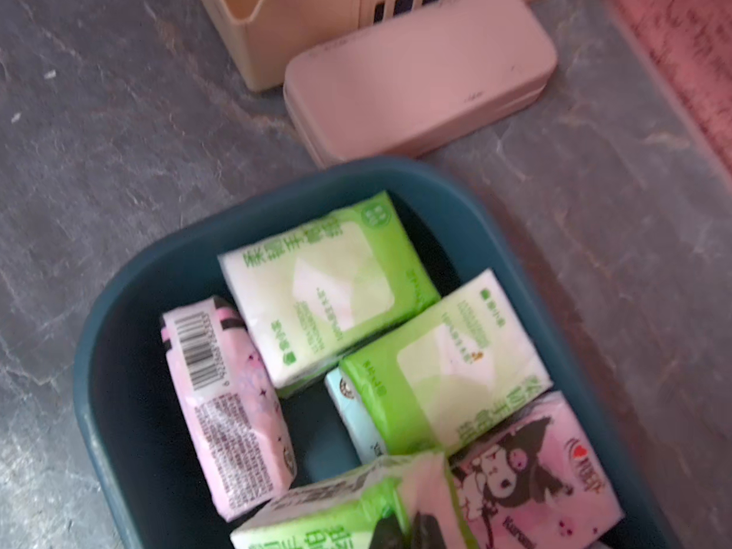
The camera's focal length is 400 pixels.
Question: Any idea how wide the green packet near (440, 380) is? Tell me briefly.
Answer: Close to 5.0 cm.

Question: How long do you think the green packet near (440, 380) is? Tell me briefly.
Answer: It's about 7.0 cm long.

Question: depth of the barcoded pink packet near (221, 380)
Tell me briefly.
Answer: Looks like 14.3 cm.

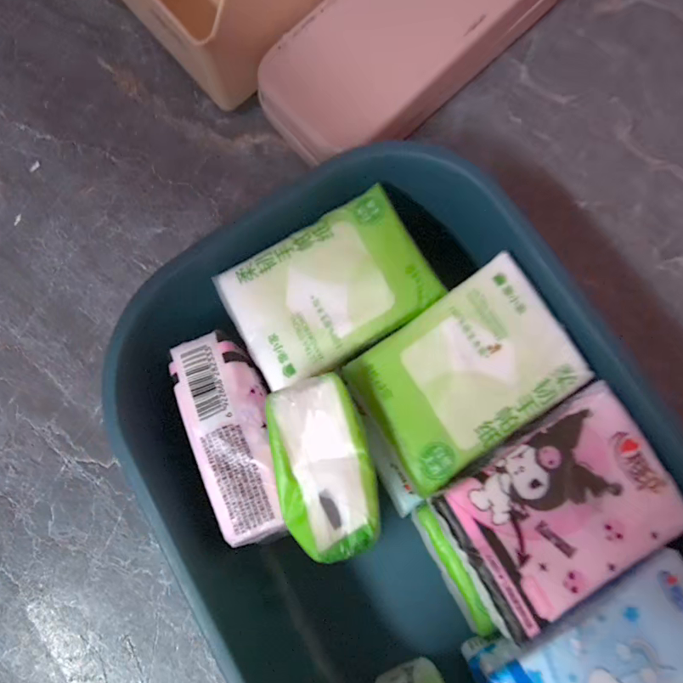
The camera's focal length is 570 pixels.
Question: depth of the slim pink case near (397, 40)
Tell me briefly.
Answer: Looks like 26.8 cm.

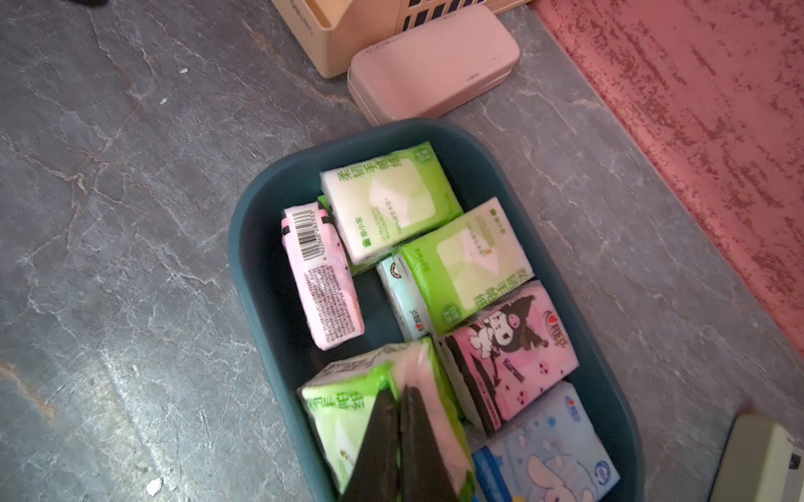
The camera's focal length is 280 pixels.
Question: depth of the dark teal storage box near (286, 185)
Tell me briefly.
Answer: Looks like 15.6 cm.

